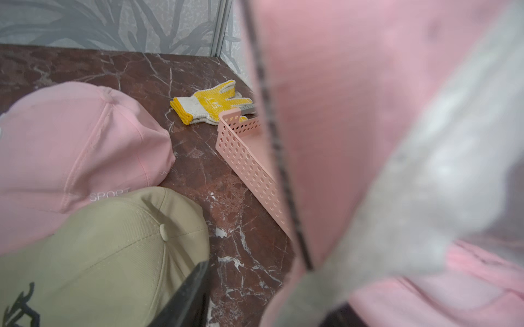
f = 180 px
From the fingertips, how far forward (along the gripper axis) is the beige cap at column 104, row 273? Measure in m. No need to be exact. Around 0.03 meters to go.
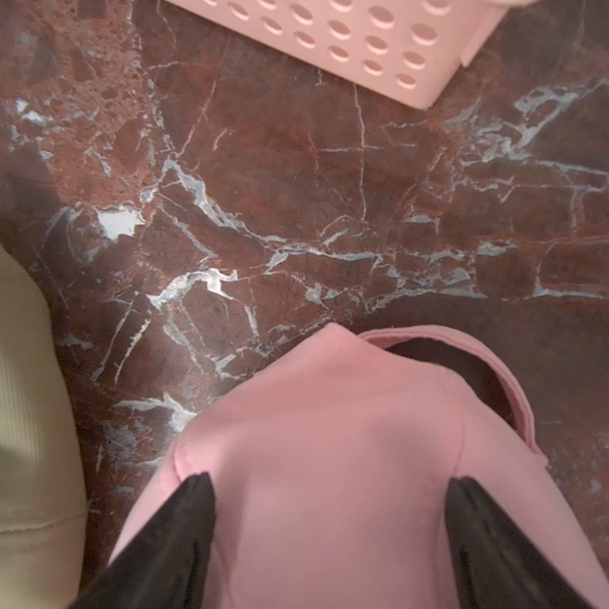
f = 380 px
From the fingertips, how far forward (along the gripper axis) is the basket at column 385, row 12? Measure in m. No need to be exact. Around 0.08 meters to go.
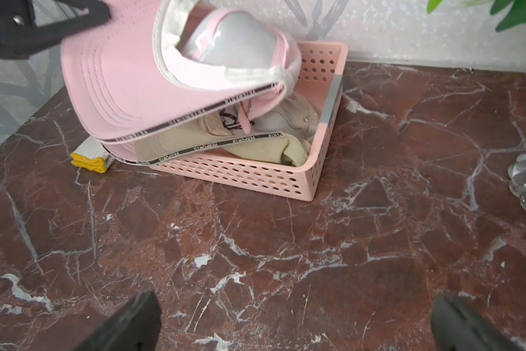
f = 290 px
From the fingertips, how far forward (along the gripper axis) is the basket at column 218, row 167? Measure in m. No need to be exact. Around 0.25 meters to go.
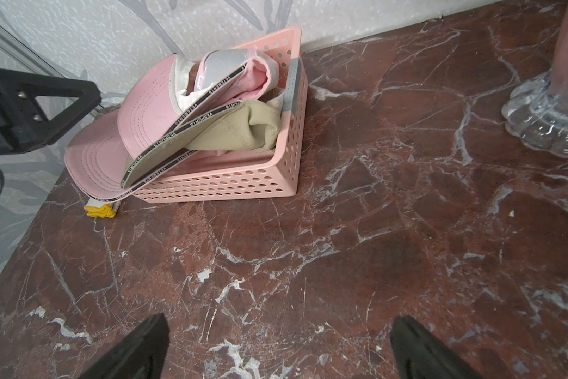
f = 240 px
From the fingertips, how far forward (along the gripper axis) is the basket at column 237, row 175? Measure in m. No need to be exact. Around 0.18 meters to go.
